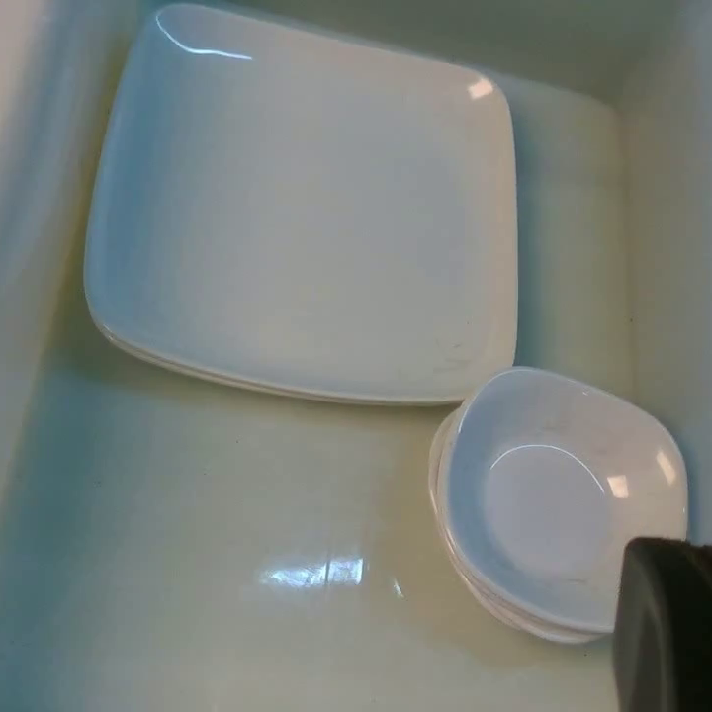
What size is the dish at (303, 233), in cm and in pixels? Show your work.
Actual size ≈ 24.1 cm
Edges: (100, 167), (516, 265)
Apparent size = √((516 − 100)² + (265 − 167)²) = 427 px
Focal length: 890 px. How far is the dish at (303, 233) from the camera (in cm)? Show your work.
Distance from the camera = focal length × actual size / apparent size = 890 × 24.1 / 427 = 50.2 cm
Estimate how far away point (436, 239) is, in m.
0.529
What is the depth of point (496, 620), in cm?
44.8
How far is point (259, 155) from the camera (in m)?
0.522
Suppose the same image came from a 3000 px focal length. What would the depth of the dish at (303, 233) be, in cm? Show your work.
Distance from the camera = focal length × actual size / apparent size = 3000 × 24.1 / 427 = 169.3 cm
